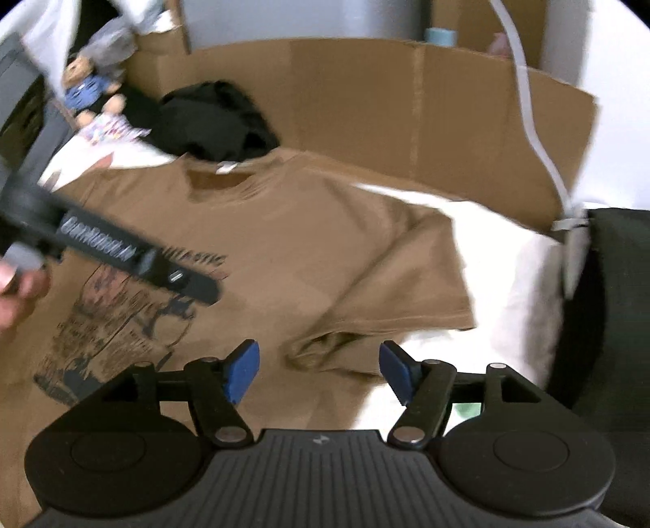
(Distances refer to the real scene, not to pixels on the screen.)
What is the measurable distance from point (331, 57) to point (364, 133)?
13.3cm

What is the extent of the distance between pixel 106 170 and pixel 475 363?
25.96 inches

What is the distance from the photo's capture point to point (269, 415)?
218 millimetres

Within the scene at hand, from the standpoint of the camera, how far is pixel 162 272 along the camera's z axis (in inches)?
5.76

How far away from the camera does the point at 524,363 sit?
0.233 meters

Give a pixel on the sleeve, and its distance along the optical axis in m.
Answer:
[390,301], 0.276 m

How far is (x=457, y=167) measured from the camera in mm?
380

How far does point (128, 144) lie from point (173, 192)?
0.816 feet

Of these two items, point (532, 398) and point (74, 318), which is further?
point (74, 318)

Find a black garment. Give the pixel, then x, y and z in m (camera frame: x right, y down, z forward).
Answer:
(215, 118), at (-0.204, -0.290, 0.480)

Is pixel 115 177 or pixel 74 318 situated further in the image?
pixel 115 177

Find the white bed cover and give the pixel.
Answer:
(500, 284)

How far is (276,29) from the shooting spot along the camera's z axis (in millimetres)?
413

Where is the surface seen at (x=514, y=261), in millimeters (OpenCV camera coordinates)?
(218, -14, 296)

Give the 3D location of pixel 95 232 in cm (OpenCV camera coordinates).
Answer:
(-9.6, -1.7, 9.8)

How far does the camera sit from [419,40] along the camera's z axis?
1.675ft

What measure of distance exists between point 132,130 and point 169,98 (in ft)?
0.708

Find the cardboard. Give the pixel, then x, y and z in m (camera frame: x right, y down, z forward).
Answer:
(366, 102), at (0.060, -0.254, 0.389)

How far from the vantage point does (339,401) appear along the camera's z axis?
0.736 ft

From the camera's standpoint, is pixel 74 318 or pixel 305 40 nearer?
pixel 74 318

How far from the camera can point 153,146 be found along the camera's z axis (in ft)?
1.718
